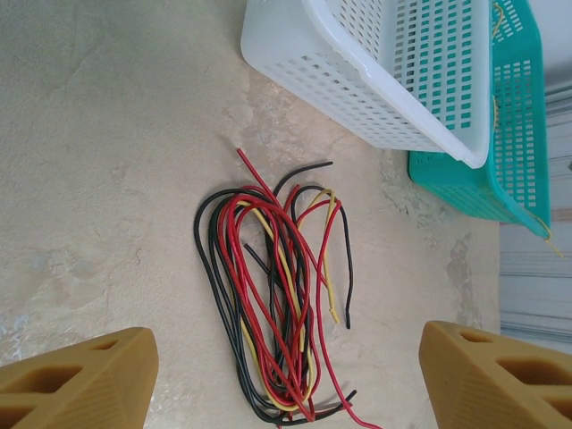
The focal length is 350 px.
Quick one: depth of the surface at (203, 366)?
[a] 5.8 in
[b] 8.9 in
b
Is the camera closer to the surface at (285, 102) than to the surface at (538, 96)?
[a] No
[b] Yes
b
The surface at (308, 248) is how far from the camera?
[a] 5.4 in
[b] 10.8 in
b
